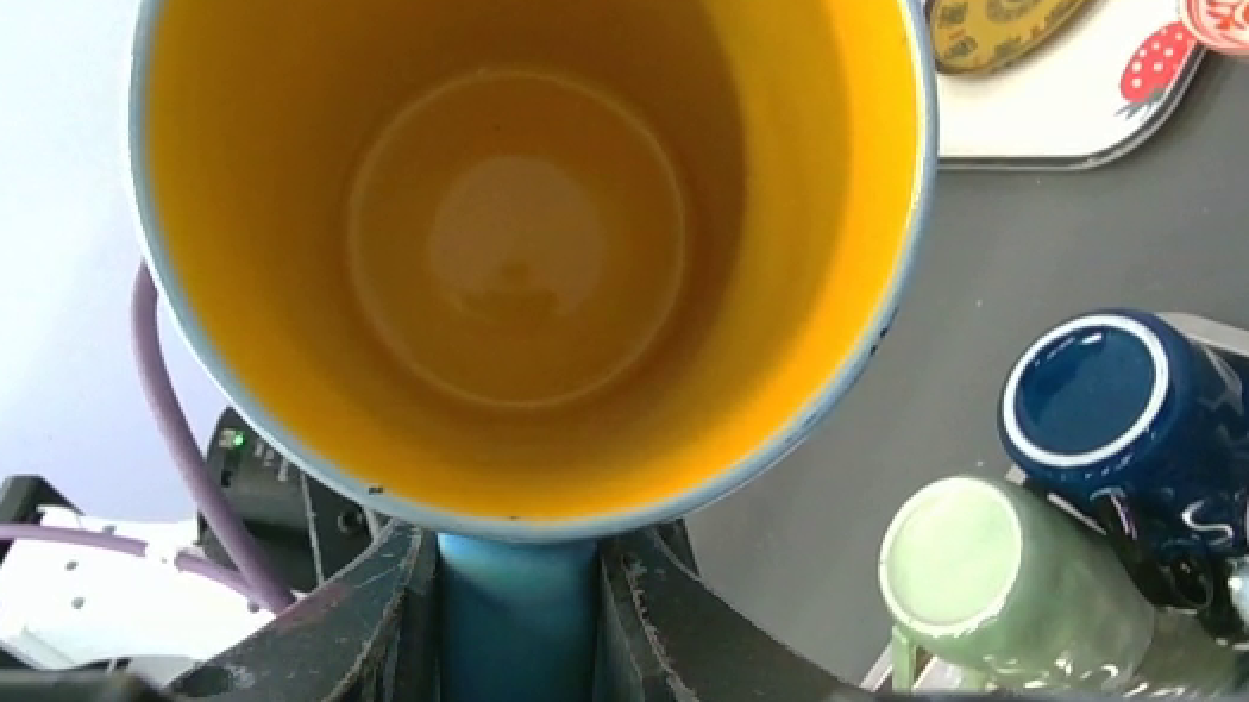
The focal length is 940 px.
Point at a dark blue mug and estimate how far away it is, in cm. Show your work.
Location: (1124, 417)
Endpoints: (1093, 517), (1202, 346)
Size in the image = sqrt((1202 - 1093)^2 + (517 - 346)^2) = 203 px
True size ≈ 8.0 cm
Distance from the camera = focal length * true size / size in the image = 940 * 8.0 / 203 = 37.0 cm
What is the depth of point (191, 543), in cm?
41.3
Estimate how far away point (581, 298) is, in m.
0.155
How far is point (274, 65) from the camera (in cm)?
11.9
